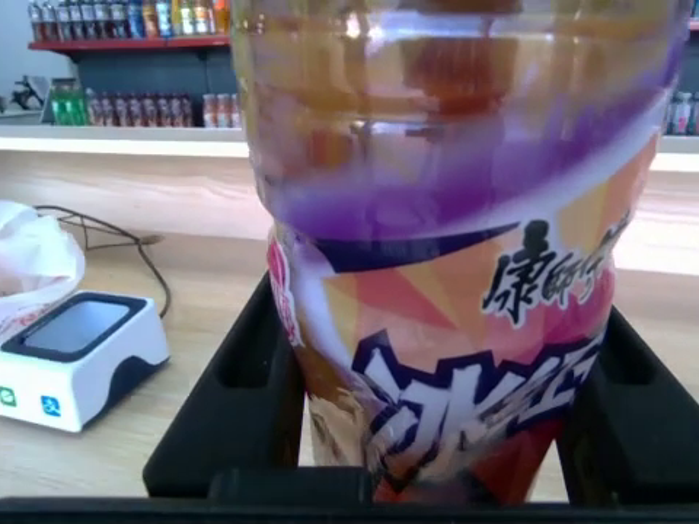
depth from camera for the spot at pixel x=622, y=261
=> ~61.0 cm
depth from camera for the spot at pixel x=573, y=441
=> ~8.5 cm
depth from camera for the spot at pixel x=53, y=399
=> ~39.1 cm
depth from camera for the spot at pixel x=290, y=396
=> ~8.7 cm
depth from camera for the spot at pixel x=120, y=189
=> ~87.8 cm
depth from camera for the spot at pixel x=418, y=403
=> ~7.5 cm
